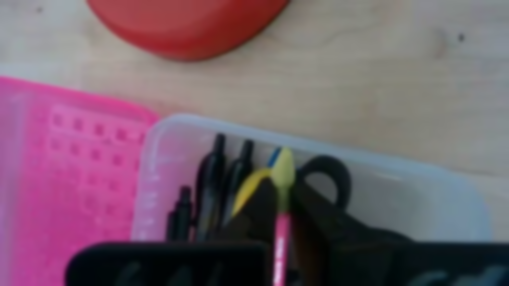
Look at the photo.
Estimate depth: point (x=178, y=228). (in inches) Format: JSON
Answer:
{"estimate_in": 5.3}
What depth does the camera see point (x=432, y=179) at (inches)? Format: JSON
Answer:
{"estimate_in": 4.3}
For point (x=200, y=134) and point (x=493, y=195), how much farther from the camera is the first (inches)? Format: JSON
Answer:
{"estimate_in": 2.0}
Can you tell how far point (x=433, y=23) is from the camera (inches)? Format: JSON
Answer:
{"estimate_in": 4.4}
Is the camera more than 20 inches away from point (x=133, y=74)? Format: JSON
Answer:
{"estimate": false}
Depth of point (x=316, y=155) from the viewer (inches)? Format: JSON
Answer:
{"estimate_in": 4.8}
